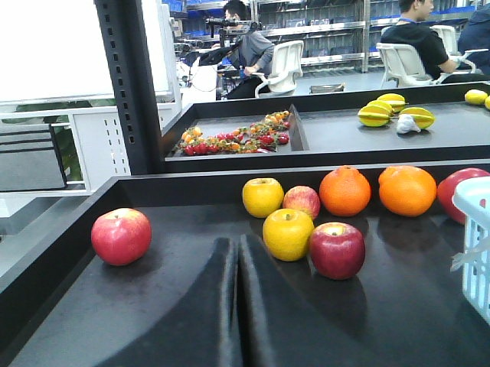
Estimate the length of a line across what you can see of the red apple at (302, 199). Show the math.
Physical size ≈ 6.8 cm
Opposite edges: (286, 193), (320, 206)
Size in the image = √((320 - 286)² + (206 - 193)²) = 36 px
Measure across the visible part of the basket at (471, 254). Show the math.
Physical size ≈ 15.3 cm
Opposite edges: (471, 178), (471, 303)
Size in the image = 303 - 178 = 125 px
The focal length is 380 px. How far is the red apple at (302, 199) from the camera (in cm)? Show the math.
Distance = focal length × physical size / size in the image = 380 × 6.8 / 36 = 71.8 cm
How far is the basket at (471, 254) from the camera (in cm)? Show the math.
Distance = focal length × physical size / size in the image = 380 × 15.3 / 125 = 46.5 cm
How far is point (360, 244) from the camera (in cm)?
53.9
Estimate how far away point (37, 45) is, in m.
1.561
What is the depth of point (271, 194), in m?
0.724
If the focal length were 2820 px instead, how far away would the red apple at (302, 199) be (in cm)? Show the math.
Distance = focal length × physical size / size in the image = 2820 × 6.8 / 36 = 532.7 cm
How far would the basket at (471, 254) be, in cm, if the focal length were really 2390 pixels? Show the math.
Distance = focal length × physical size / size in the image = 2390 × 15.3 / 125 = 292.5 cm
